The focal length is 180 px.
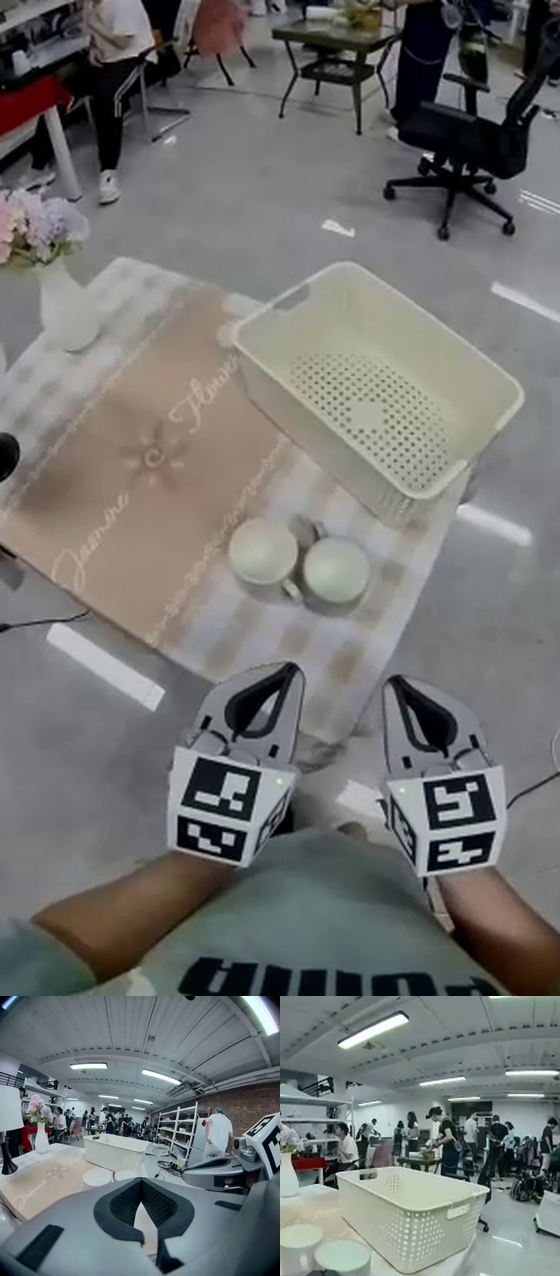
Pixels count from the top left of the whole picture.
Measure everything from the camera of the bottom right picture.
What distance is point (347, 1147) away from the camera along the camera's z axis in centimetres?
298.4

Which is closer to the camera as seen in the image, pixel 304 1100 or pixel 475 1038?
pixel 304 1100

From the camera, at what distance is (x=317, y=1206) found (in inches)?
22.12

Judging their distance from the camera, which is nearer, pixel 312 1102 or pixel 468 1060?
pixel 312 1102

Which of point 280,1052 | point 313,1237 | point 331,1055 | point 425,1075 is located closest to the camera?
point 313,1237

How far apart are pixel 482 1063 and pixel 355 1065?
9.658ft

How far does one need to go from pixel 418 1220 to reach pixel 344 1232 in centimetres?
25.5

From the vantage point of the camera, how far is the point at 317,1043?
2.987 metres

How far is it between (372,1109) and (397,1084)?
1.032 meters

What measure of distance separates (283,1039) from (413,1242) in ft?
12.463

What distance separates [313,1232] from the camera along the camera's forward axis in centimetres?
24.5

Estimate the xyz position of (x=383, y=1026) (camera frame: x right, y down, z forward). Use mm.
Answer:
(-361, -1473, 2446)

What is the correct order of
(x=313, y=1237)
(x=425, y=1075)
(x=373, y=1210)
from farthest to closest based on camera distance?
(x=425, y=1075) → (x=373, y=1210) → (x=313, y=1237)

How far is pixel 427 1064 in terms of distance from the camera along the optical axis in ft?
15.179

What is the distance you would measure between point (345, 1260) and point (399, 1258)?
136 mm

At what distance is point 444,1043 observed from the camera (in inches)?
149.12

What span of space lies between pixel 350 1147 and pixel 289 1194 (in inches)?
97.30

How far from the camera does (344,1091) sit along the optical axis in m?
4.511

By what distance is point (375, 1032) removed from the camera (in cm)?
256.6

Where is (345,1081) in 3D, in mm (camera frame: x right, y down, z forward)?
(-1754, -1459, 4546)

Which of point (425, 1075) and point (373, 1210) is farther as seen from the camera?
point (425, 1075)

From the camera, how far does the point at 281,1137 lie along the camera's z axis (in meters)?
0.601

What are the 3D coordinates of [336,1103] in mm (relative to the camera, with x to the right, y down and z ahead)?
(-1757, -794, 3938)
